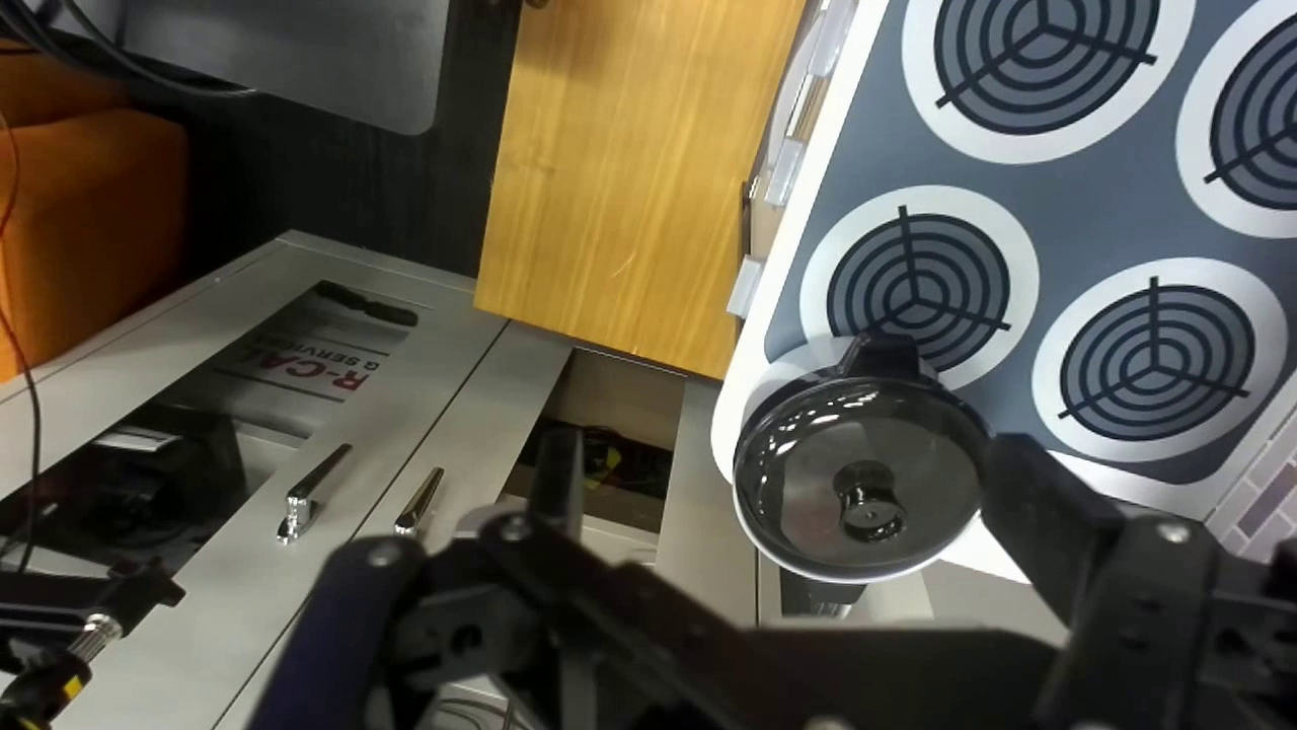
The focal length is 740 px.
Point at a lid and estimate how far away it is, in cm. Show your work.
Position in the image: (857, 459)
Endpoints: (766, 552), (948, 392)
Apparent size = sqrt((948 - 766)^2 + (552 - 392)^2) = 242 px
Actual size: about 12.0 cm
Distance = focal length * actual size / apparent size = 740 * 12.0 / 242 = 36.7 cm
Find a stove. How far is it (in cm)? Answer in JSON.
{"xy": [1042, 211], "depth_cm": 35.6}
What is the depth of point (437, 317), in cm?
118.0
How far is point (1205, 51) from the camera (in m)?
0.32
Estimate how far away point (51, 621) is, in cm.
40.2
